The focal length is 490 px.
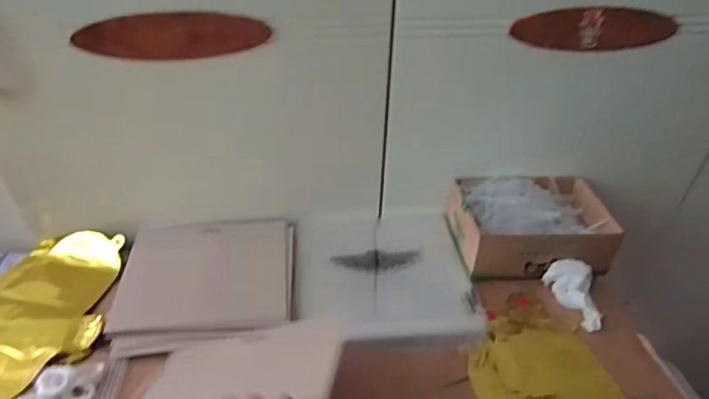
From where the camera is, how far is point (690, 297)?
1.182m

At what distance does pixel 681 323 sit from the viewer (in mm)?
1207

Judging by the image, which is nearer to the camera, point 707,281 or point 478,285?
point 478,285

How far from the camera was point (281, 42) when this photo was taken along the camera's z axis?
70.1cm

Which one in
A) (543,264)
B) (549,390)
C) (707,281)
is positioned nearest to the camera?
(549,390)

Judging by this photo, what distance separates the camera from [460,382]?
1.651 feet

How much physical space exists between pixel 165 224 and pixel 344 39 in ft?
1.204

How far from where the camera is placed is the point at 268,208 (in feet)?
2.383

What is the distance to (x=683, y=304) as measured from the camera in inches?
47.12

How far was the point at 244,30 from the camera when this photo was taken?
0.521 meters

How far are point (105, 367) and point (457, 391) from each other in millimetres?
358

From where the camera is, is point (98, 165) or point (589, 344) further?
point (98, 165)

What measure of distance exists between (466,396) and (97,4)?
0.592 m

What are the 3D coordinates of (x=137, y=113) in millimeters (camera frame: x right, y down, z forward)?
(-275, -109, 624)

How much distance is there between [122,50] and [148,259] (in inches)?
10.05

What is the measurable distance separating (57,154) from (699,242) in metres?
1.284

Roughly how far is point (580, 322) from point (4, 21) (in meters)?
0.696

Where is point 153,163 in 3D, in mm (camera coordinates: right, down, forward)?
(-265, -48, 651)

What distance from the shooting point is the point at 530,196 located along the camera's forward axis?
2.113ft

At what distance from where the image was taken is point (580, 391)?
19.44 inches

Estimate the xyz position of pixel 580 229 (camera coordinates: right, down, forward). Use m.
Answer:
(0.288, 0.038, 0.629)

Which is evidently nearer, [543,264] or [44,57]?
[44,57]

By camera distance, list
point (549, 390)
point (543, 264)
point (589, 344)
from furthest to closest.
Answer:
point (543, 264) → point (589, 344) → point (549, 390)
